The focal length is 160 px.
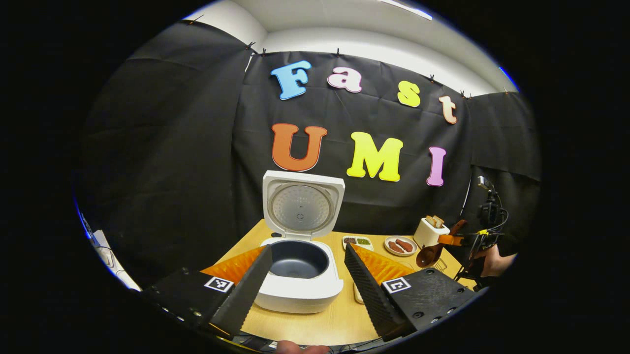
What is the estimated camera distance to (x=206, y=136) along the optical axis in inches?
24.57

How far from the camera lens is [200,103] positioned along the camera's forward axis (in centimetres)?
52.7

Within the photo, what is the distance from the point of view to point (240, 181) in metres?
0.859

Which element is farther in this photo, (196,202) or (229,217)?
(229,217)

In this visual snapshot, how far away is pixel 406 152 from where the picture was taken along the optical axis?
2.644ft

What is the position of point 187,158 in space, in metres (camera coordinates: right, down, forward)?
(-0.578, -0.105, 0.545)

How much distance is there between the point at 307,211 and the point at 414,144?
796 mm

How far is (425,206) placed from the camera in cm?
83.9

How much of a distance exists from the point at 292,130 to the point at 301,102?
8.01 inches

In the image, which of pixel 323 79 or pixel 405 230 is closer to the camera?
pixel 323 79

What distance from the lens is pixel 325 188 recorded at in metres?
0.414

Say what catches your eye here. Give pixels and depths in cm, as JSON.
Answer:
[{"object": "open white rice cooker", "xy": [300, 265], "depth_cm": 43.6}]

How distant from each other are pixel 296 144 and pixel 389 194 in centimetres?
62.6

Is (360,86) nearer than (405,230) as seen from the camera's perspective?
Yes

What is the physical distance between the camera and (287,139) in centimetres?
83.8

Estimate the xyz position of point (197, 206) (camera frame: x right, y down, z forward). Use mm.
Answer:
(-578, 157, 620)

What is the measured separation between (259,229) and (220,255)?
1.321ft

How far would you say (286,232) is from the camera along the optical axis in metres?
0.469
